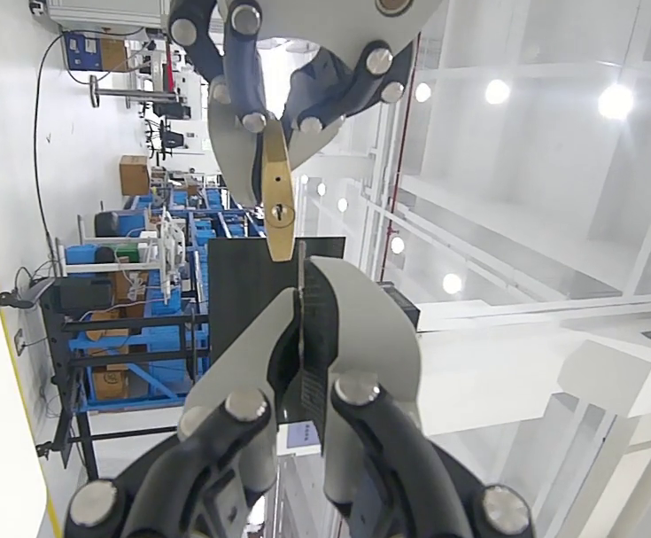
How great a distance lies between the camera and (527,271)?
13.560 ft

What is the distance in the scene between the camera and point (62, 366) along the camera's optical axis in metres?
2.46

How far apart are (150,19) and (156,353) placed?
2187 millimetres

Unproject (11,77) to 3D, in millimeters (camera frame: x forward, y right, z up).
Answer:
(2189, -1727, 1081)

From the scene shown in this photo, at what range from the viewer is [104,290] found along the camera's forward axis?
233.4 cm

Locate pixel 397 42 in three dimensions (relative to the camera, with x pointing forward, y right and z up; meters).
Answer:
(0.149, 0.026, 0.077)

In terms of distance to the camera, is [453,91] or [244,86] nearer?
[244,86]

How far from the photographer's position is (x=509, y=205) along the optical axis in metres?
4.26

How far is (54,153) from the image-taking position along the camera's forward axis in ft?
9.55

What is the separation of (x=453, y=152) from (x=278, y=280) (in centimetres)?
319.9

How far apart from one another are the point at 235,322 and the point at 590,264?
2.82 meters

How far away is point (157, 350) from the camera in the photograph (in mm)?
2804

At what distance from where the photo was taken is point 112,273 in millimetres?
3100

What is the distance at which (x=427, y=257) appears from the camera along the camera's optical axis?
5.23m

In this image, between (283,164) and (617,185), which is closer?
(283,164)

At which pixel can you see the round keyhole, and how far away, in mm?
(285,214), 173 mm

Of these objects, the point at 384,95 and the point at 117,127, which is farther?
the point at 117,127

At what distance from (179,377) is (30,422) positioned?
39.26 inches

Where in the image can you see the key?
(298, 284)
